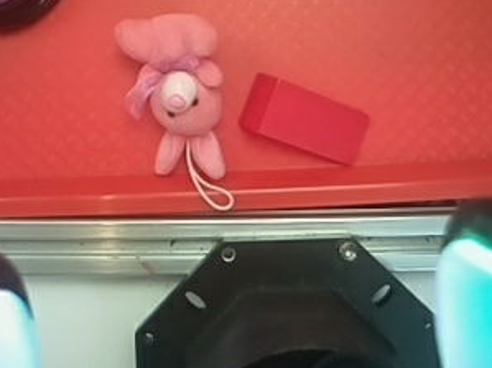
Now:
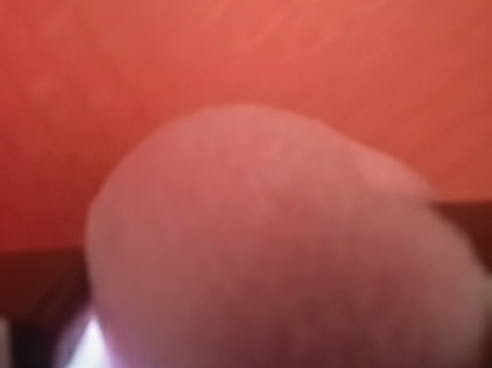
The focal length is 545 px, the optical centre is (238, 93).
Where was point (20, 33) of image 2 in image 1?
[119, 2]
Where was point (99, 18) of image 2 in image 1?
out of view
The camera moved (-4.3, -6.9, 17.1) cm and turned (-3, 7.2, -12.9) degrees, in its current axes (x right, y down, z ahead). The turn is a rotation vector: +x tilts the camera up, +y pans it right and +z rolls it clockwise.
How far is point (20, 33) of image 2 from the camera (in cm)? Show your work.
Same point in image 1: (119, 2)
Lens distortion: small
Without the rotation = (119, 2) rotated by (3, -7.2, 12.9) degrees = (72, -64)
Disparity in y = -64 - 33 = -97 px
Pixels from centre = -64 - 93 = -157 px
Depth = (focal length * move down - pixels from centre * move ahead) / disparity = (545 * (-6.9) - (-157) * 17.1) / (-97) = (-3760.5 - (-2684.7)) / (-97) = -1075.8 / (-97) = 11.1 cm
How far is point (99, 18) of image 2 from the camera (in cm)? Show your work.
Same point in image 1: out of view, so can't triangulate
Estimated depth ≈ 10.7 cm
